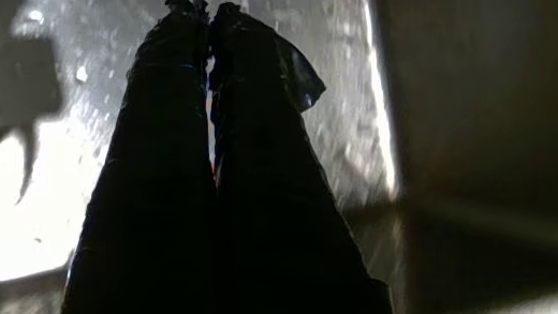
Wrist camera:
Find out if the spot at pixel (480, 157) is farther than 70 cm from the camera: No.
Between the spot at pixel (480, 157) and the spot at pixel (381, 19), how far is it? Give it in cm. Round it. 12 cm.
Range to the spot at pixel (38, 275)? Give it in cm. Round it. 46 cm.
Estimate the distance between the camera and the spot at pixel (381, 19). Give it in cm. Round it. 54 cm.
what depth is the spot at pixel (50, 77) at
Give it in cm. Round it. 46 cm.
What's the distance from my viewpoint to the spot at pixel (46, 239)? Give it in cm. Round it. 46 cm.
